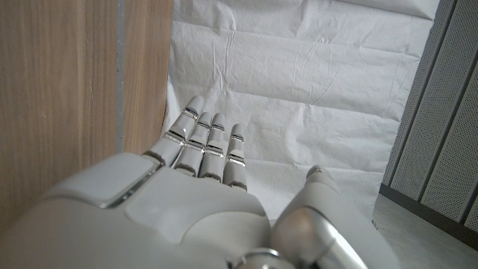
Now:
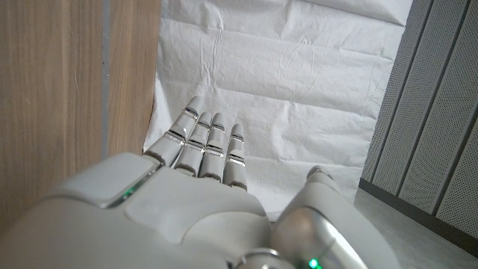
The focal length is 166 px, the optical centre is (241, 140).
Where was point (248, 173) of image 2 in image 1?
[260, 178]
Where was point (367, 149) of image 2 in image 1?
[388, 153]
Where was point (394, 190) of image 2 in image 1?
[416, 195]
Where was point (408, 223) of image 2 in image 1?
[433, 232]
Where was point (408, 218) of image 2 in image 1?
[432, 226]
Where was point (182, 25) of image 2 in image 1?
[194, 27]
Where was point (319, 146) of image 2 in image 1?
[336, 150]
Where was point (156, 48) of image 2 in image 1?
[168, 52]
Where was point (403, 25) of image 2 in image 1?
[432, 18]
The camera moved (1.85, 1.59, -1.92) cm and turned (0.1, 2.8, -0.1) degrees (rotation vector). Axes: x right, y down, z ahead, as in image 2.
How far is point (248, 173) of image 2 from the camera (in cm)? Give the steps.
Match in image 1: (260, 178)
Lens distortion: small
With the camera's turn undone = (260, 178) rotated by (-0.1, -2.8, 0.1) degrees = (252, 178)
Parallax in y = 178 − 173 = 5 px, too small to triangulate
Depth ≈ 68.3 cm
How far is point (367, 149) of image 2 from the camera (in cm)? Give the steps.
Match in image 1: (388, 153)
Lens distortion: small
With the camera's turn undone = (388, 153) rotated by (-0.1, -2.8, 0.1) degrees = (374, 153)
Parallax in x = 374 − 367 = 7 px, too small to triangulate
Depth ≈ 73.6 cm
